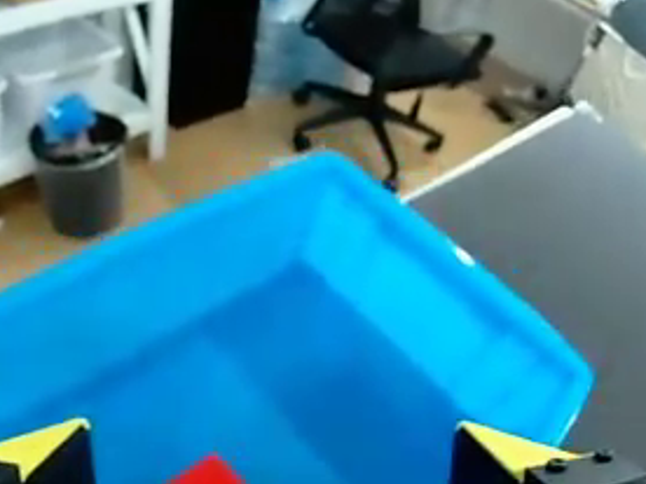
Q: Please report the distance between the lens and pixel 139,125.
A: approximately 1330 millimetres
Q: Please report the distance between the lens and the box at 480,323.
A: approximately 214 millimetres
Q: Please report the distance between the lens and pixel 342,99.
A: approximately 1812 millimetres
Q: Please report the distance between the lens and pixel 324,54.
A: approximately 1832 millimetres
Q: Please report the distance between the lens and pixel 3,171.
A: approximately 1061 millimetres
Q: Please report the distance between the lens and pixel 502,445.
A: approximately 87 millimetres
